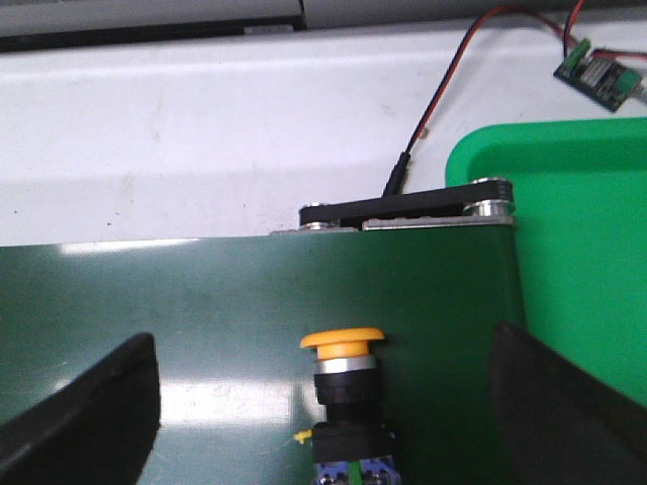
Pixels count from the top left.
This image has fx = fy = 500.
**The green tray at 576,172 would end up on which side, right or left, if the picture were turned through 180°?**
Left

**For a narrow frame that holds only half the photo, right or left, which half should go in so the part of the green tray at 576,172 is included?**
Right

